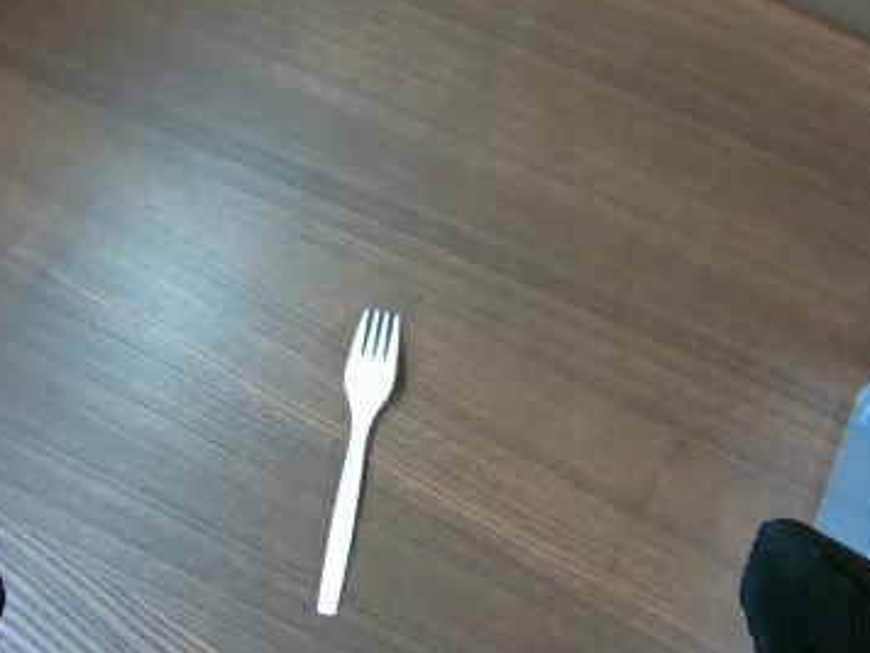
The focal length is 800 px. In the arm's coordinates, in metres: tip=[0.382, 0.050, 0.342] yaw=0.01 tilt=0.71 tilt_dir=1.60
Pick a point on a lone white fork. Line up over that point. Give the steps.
Lone white fork: at (353, 461)
Where the gripper would land: (386, 497)
Gap right in the image ≈ -0.019 m
Gap up in the image ≈ 0.020 m
Image right, in the arm's axes = (cos(yaw), sin(yaw)) = (cos(0.01), sin(0.01)) = (1.000, 0.010)
Image up, in the arm's axes = (-sin(yaw), cos(yaw)) = (-0.010, 1.000)
Move = gap right × image right + gap up × image up = -0.019 × (1.000, 0.010) + 0.020 × (-0.010, 1.000) = (-0.019, 0.020) m
Goal = tip + move = (0.382, 0.050) + (-0.019, 0.020) = (0.363, 0.070) m
Distance to move = √((-0.019)² + 0.020²) = 0.028 m
Lined up before moving (within 0.02 m)? 0.028 ≥ 0.02, so no
